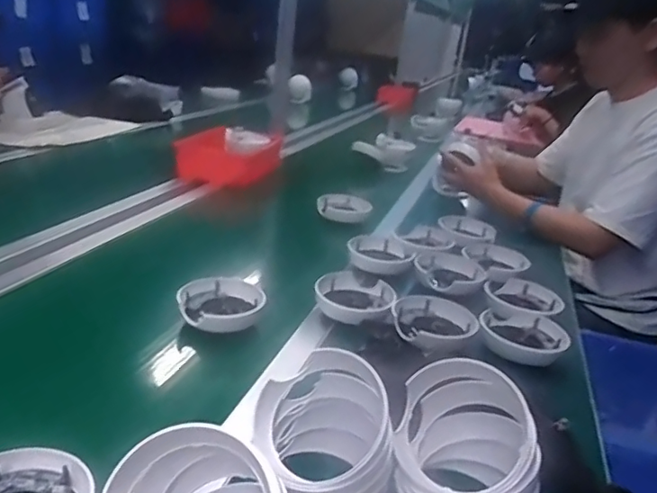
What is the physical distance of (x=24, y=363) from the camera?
1096mm

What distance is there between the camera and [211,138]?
1.47m

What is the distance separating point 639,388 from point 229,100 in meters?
2.11

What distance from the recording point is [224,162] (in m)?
1.36

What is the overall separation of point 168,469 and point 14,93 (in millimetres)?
1596

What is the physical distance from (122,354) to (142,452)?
931 mm

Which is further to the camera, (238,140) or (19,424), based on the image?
(238,140)

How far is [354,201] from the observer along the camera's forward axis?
1261mm

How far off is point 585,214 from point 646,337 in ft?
0.98

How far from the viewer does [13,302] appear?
3.522 ft

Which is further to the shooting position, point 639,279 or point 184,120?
point 184,120

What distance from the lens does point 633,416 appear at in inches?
47.63

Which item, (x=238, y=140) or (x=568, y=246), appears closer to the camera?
(x=568, y=246)

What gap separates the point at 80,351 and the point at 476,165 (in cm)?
99.2

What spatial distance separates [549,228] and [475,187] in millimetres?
206

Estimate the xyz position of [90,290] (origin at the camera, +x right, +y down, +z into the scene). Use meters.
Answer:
(-0.514, 0.094, 1.199)

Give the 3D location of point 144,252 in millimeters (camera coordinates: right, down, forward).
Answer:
(-422, 13, 1280)

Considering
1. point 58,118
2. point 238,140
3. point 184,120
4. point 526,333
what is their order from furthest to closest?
point 184,120 → point 58,118 → point 238,140 → point 526,333

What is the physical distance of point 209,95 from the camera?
2.66 metres

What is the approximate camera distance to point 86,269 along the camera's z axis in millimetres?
1195

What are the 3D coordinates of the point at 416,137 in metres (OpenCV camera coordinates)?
(0.356, -0.444, 2.322)

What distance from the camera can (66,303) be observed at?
115.8cm

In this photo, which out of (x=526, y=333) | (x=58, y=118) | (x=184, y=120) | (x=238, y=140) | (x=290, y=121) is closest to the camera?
(x=526, y=333)
